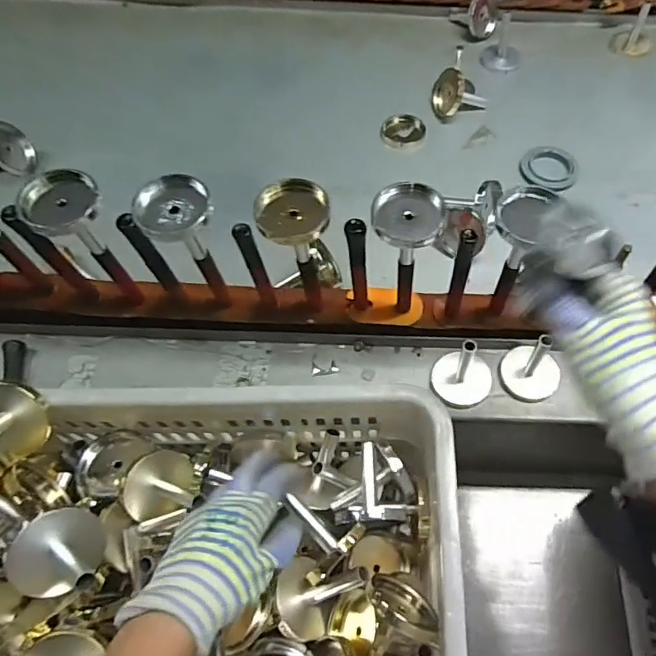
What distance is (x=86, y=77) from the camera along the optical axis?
900 millimetres

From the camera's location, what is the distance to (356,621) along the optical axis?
431 mm

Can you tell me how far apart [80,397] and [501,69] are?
77.4cm

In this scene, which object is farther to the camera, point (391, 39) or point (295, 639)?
point (391, 39)

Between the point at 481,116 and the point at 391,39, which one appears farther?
the point at 391,39

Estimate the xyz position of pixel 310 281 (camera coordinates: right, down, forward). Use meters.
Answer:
(-0.014, -0.048, 0.544)

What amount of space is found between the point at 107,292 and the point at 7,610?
34.0 centimetres

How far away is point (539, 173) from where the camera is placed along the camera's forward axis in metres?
0.689

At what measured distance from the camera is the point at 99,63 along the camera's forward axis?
924 mm

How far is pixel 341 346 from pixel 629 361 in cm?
33.9

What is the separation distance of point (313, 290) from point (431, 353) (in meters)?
0.151

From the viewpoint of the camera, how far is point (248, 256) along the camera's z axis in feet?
1.691

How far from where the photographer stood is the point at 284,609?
0.421 meters

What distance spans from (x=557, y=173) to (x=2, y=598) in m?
0.760

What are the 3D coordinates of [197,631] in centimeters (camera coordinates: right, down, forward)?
(-7.5, 18.0, 30.9)

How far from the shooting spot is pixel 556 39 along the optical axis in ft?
2.849

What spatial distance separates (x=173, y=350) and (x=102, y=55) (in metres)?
0.611

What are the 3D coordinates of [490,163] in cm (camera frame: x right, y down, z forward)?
(23.6, -23.3, 71.6)

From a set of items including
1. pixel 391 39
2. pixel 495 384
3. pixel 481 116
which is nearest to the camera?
pixel 495 384

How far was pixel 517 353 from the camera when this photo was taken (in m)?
0.544

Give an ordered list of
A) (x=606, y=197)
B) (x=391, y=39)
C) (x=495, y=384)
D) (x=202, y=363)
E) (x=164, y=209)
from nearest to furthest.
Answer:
(x=164, y=209)
(x=495, y=384)
(x=202, y=363)
(x=606, y=197)
(x=391, y=39)

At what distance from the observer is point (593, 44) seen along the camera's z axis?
0.849 meters

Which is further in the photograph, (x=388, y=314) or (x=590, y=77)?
(x=590, y=77)
